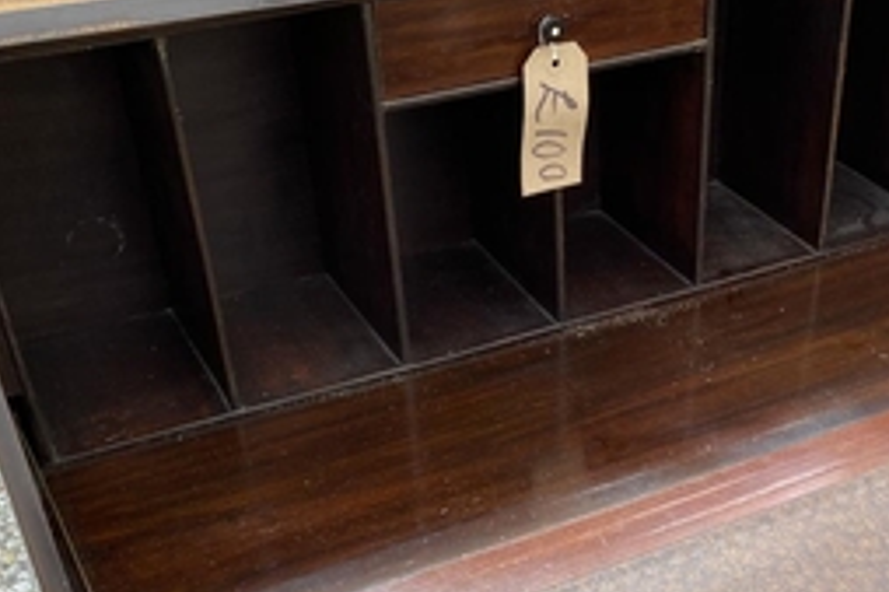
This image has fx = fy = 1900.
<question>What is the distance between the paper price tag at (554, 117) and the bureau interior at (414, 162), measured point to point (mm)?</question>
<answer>Around 188mm</answer>
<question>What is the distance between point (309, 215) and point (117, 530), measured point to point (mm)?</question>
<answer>Around 286mm</answer>
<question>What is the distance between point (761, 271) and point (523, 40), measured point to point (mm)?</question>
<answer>Around 303mm</answer>
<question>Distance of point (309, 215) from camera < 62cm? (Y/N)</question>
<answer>N</answer>
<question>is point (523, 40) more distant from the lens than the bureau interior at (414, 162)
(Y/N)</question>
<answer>N</answer>
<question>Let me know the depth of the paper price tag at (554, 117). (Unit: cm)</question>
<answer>Around 114cm</answer>
